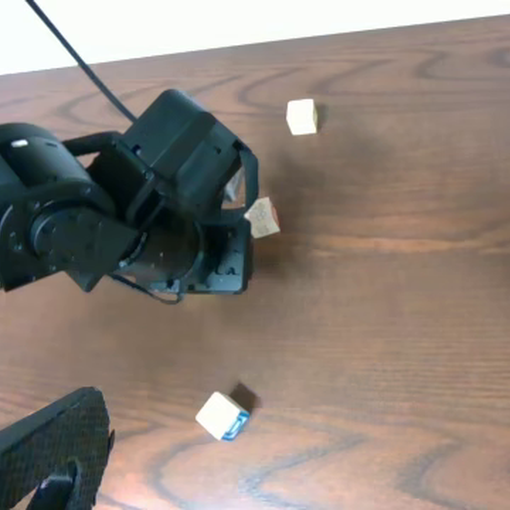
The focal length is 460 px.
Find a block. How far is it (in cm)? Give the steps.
Location: (223, 417)
Opposite edges: (204, 404), (240, 431)
Size in pixels = √((240 − 204)² + (431 − 404)²) = 45 px
Actual size ≈ 4.2 cm
Distance from the camera = focal length × actual size / size in pixels = 460 × 4.2 / 45 = 42.9 cm
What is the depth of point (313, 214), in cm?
51.9
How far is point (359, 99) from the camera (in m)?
0.583
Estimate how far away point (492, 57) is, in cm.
57.2
